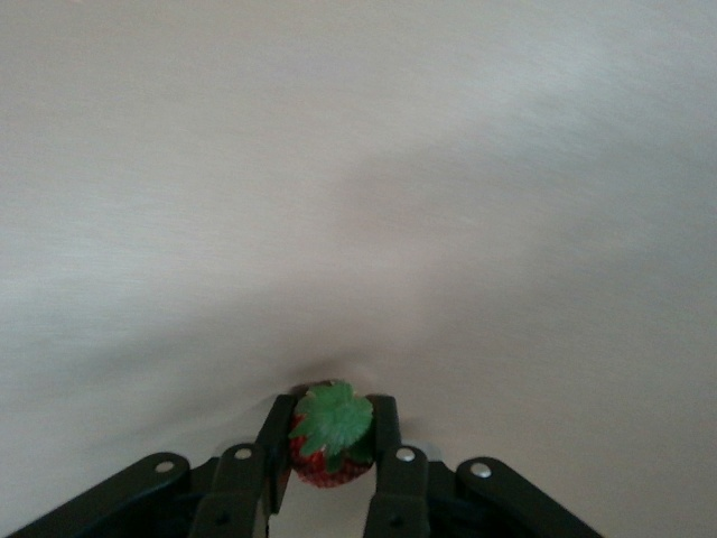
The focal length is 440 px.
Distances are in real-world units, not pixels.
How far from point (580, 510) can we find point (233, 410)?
5.34 inches

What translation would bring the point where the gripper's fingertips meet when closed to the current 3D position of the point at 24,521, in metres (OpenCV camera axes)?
(-0.118, 0.032, 0.000)

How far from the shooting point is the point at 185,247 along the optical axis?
0.495ft

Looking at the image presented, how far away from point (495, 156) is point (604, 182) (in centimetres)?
3.9

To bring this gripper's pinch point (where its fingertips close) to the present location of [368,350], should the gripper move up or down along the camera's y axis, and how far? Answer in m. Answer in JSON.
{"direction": "up", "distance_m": 0.035}

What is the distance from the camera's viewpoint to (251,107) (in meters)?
0.145

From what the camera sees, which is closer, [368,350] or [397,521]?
[397,521]

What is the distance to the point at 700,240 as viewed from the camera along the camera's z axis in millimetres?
150

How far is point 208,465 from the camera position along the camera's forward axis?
4.73 inches

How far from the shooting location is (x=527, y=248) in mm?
150

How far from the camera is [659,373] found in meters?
0.156

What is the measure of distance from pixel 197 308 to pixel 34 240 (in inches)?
2.43

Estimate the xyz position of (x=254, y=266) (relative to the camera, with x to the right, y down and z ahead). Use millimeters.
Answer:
(-37, -3, 152)

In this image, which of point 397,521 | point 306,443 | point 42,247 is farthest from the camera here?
point 42,247

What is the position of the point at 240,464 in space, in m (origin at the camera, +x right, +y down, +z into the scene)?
(-0.032, 0.050, 0.112)

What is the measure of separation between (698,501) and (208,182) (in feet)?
0.701

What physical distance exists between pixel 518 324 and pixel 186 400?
123 mm

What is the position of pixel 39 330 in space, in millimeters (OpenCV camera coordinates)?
(-116, 20, 155)

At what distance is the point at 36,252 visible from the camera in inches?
5.96

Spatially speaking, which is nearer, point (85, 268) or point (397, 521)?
point (397, 521)

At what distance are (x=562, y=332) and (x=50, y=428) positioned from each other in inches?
7.51

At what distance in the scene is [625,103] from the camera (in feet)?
0.473

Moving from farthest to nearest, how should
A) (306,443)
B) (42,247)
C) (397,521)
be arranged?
(42,247) → (306,443) → (397,521)

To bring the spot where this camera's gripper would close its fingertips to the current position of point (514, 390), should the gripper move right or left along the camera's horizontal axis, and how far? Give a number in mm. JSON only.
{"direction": "right", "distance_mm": 66}

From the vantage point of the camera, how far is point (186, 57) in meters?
0.143

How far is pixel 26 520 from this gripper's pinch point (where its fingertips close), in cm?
12.1
